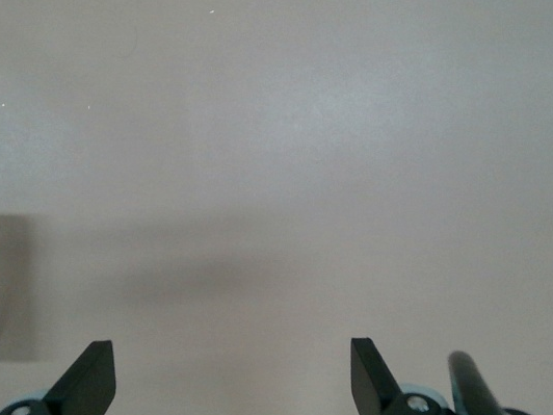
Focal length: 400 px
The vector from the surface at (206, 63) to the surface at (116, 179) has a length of 9.0 in.
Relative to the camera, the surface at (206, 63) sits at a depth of 23.9 in.
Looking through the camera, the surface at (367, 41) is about 23.8 in away.
